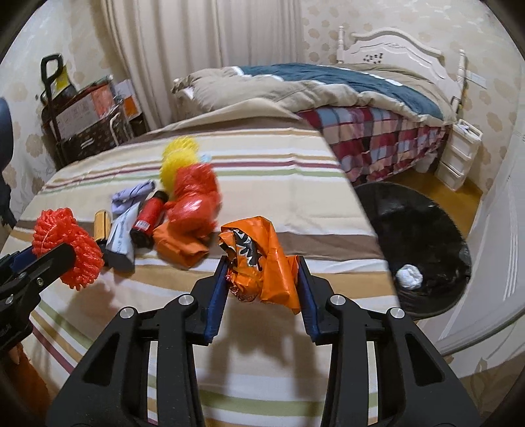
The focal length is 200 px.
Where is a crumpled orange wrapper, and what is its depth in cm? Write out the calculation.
Pixel: (262, 259)
Endpoints: (226, 277), (296, 260)
Apparent span = sqrt((296 - 226)^2 + (277 - 260)^2) = 72 px
Physical span ≈ 3.9 cm
Distance = focal length * physical span / apparent span = 200 * 3.9 / 72 = 10.8 cm
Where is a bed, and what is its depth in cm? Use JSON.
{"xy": [345, 95], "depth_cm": 50.5}
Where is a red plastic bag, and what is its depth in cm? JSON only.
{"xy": [194, 200], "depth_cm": 17.1}
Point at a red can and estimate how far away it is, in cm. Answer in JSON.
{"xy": [149, 218], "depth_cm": 17.8}
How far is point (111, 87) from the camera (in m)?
0.990
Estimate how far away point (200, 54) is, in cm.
142.0
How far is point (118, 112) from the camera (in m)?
1.022
